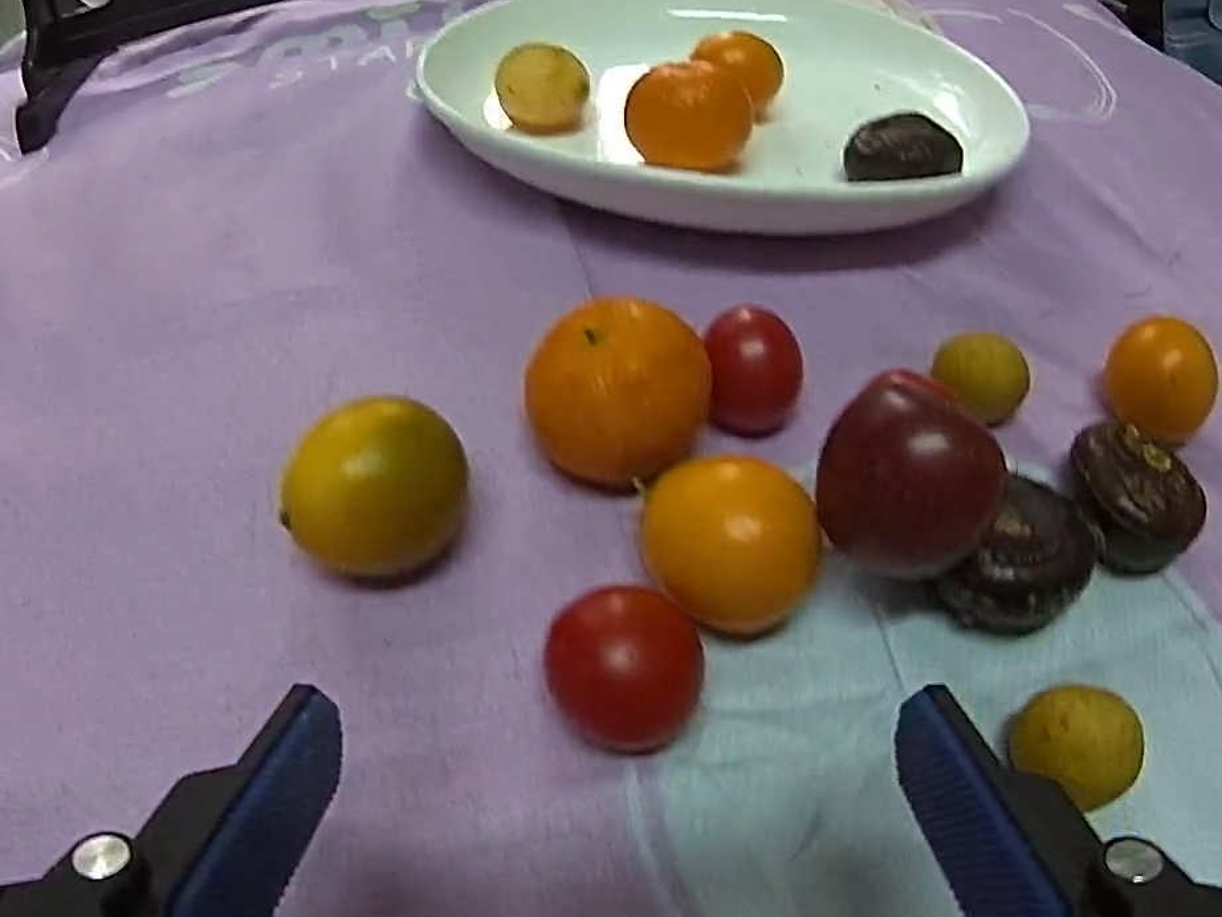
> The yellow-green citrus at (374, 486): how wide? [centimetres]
4.0
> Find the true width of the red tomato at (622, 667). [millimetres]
29
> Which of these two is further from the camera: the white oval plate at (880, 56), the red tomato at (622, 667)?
white oval plate
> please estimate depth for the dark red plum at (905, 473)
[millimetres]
141
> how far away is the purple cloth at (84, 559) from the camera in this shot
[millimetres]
172
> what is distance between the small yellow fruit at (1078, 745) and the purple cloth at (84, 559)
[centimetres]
22.5
